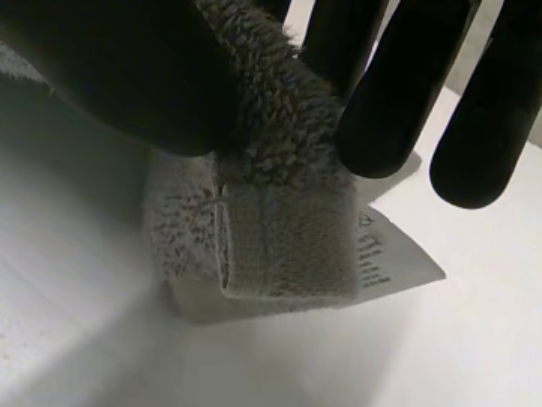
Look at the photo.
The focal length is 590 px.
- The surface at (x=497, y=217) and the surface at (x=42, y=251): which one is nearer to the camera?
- The surface at (x=42, y=251)
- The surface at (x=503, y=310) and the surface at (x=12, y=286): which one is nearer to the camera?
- The surface at (x=12, y=286)
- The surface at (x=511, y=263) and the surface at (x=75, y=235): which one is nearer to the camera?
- The surface at (x=75, y=235)
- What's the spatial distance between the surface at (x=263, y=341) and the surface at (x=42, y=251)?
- 8.7 cm
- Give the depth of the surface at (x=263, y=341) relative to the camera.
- 22.5 cm
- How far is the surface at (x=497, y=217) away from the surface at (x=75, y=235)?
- 29.6 cm
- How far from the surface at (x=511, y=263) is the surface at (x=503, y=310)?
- 5.6 cm
